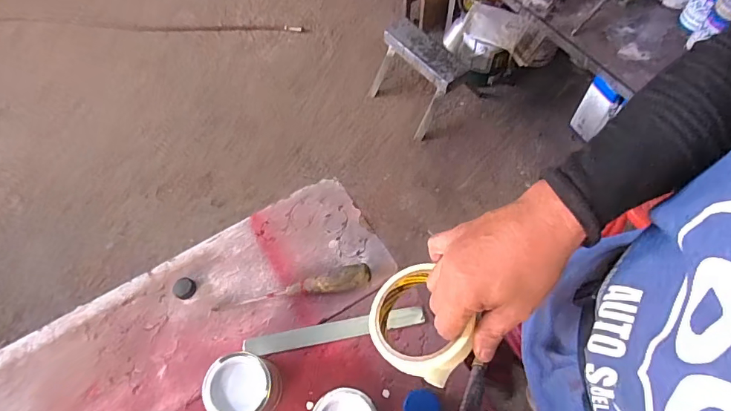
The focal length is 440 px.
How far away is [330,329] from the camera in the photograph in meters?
0.59

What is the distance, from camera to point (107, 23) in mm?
1880

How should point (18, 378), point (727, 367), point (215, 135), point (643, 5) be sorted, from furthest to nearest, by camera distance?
point (215, 135) → point (643, 5) → point (18, 378) → point (727, 367)

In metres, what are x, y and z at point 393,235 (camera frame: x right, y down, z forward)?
(0.084, 0.091, 1.339)

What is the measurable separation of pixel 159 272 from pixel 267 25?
1.46 meters

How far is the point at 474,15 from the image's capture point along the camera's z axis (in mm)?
1444

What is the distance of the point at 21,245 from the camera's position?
4.668 feet

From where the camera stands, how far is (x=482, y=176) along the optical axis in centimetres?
143.6

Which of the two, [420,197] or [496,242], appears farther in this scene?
[420,197]

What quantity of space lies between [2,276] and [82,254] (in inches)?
9.50

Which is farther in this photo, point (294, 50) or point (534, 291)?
point (294, 50)

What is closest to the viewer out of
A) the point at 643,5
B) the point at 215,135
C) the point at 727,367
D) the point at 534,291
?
the point at 727,367

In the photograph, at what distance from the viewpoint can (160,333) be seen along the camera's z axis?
603mm

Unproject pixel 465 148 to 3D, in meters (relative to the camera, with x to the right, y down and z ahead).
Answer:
(0.337, -0.192, 1.498)

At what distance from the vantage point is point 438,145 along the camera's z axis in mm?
1512

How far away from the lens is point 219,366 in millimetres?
509

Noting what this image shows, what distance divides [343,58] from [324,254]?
125.6 cm

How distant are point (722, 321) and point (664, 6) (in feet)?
4.61

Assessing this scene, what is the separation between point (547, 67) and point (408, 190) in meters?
0.67

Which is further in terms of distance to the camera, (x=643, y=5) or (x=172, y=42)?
(x=172, y=42)

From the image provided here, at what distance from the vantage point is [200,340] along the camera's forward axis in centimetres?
59.3

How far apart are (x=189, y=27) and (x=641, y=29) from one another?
1.68 meters

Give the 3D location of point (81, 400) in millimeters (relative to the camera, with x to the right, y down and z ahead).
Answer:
(-363, 249, 566)
